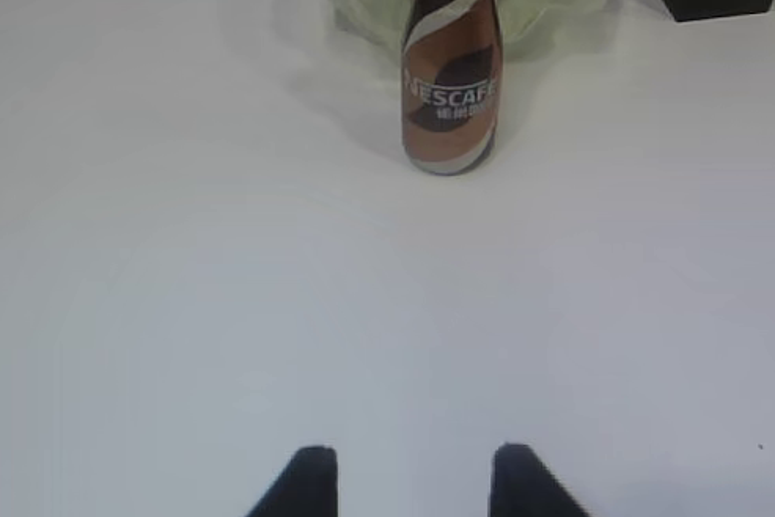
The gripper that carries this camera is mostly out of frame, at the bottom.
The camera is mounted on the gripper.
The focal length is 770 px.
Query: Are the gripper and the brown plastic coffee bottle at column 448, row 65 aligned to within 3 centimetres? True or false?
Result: false
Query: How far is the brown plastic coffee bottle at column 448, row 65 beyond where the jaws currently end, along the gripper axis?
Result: Projected onto the approach axis, the distance from the fingertips to the brown plastic coffee bottle at column 448, row 65 comes to 0.326 metres.
